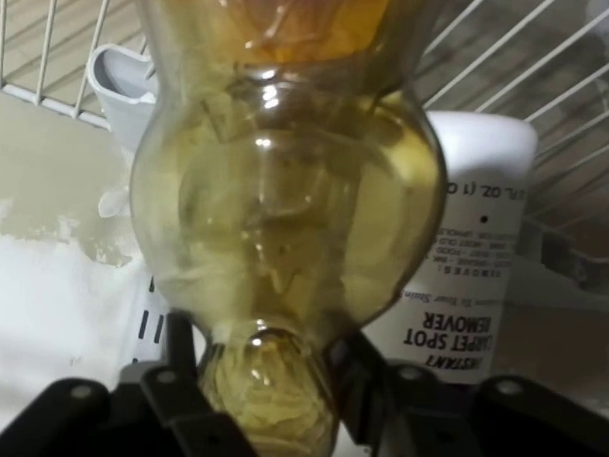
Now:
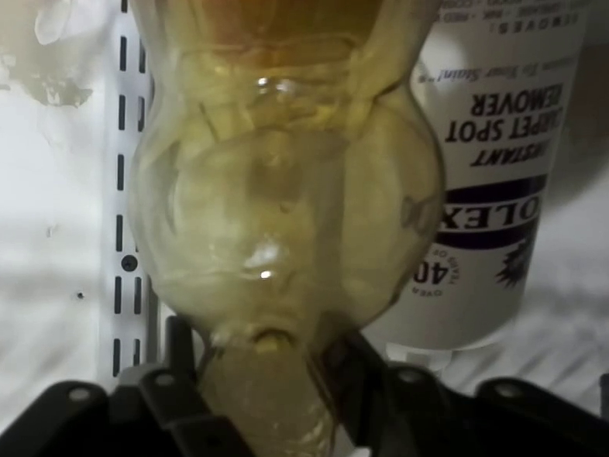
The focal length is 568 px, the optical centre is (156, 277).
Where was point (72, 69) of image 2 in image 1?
[120, 239]
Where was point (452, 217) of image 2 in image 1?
hidden
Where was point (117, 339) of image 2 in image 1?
out of view
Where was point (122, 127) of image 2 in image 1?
[153, 291]
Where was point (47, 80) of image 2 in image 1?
[99, 243]
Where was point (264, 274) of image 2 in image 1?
moved
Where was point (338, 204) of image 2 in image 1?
moved
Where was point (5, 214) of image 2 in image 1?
[40, 340]
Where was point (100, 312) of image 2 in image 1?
hidden
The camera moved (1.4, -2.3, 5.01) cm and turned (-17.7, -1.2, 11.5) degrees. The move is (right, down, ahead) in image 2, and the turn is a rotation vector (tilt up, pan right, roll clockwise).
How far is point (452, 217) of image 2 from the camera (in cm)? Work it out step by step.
Match in image 1: hidden, so can't triangulate
Estimated depth ~ 22.2 cm
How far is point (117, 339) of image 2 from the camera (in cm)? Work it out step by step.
Match in image 1: out of view, so can't triangulate
Estimated depth ~ 29.7 cm
